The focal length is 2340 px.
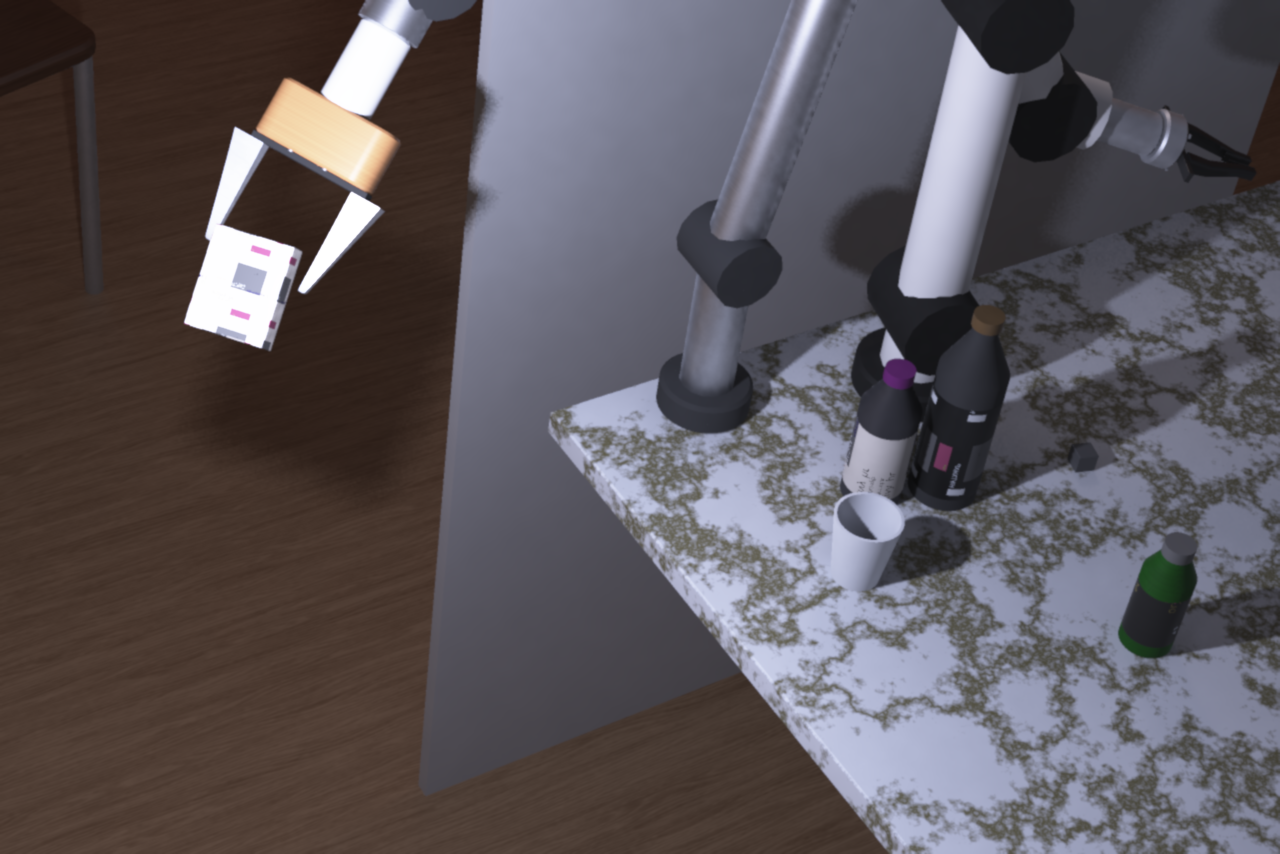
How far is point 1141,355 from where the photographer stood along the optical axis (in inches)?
100.00

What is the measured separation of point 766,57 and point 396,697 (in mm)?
1086

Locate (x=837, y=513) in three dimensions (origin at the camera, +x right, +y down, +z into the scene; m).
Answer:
(0.186, 0.081, 2.195)

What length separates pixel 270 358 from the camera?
356.0 cm

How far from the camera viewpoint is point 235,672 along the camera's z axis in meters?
3.089

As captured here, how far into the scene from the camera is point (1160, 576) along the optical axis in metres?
2.141

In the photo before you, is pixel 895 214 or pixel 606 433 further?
pixel 895 214

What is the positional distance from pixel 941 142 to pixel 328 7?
2302 mm

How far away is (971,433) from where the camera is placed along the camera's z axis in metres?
2.249

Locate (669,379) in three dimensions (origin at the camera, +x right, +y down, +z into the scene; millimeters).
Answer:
(30, -48, 2364)

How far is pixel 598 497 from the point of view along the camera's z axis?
9.083ft

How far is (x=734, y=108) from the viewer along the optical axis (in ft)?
8.085

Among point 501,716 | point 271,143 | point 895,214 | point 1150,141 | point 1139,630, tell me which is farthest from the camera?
point 501,716

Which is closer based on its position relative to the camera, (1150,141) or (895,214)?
(1150,141)

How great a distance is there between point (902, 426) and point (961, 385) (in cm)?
6.9

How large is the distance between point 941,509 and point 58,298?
70.14 inches

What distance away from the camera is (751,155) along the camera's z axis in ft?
7.138
